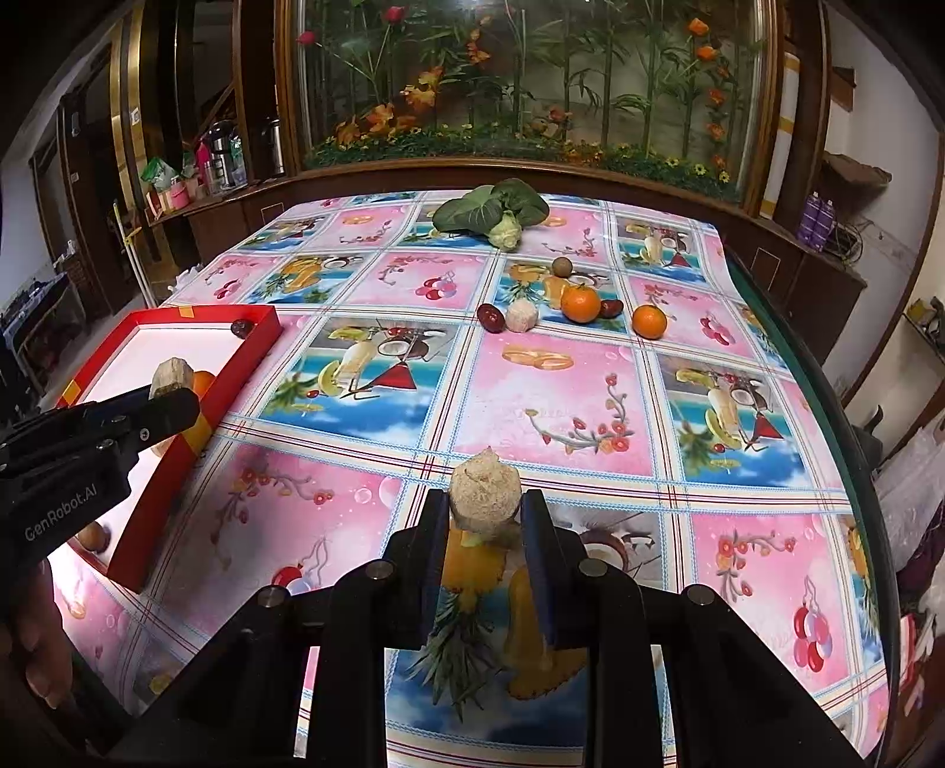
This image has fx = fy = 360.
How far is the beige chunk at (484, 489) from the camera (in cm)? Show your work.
Real size ≈ 2.8 cm
Endpoints: (473, 532), (495, 454)
Size in pixels = √((495 - 473)² + (532 - 454)²) = 81 px
Depth = focal length · real size / size in pixels = 360 · 2.8 / 81 = 12.4 cm
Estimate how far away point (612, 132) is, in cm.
95.0
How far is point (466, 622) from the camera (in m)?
0.14
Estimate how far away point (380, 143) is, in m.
1.06
